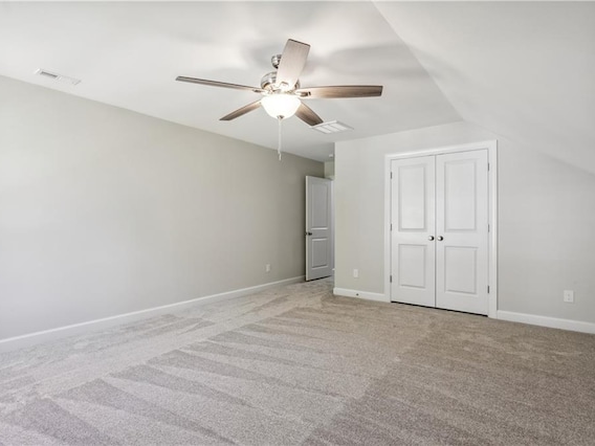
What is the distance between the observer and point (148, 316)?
3864 mm

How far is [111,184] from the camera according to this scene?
3.57m

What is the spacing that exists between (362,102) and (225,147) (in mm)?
2267

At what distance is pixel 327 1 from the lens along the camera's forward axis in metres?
1.82

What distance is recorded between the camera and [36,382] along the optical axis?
90.4 inches

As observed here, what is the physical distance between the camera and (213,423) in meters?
1.82

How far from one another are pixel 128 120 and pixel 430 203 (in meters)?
3.83

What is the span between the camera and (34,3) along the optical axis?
188 cm

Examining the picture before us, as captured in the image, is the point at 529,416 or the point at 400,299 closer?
the point at 529,416

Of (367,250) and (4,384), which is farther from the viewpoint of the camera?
(367,250)

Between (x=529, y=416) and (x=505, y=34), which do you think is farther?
(x=529, y=416)

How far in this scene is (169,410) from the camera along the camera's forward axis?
1939 millimetres

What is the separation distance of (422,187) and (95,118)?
3.97m

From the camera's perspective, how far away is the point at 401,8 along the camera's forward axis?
5.55 ft

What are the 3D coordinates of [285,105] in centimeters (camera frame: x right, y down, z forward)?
(-8, -82, 227)

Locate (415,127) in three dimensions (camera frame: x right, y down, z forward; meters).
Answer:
(1.54, -1.26, 4.30)

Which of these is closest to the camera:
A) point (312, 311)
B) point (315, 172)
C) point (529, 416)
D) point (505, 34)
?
point (505, 34)

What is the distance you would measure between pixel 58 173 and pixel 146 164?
0.91 m

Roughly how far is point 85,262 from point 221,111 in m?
2.16

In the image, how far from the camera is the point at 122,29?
2.11 m

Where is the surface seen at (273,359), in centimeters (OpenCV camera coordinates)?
(-19, 112, 267)

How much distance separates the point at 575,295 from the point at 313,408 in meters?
3.19

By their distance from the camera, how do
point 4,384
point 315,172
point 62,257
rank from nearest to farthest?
point 4,384, point 62,257, point 315,172
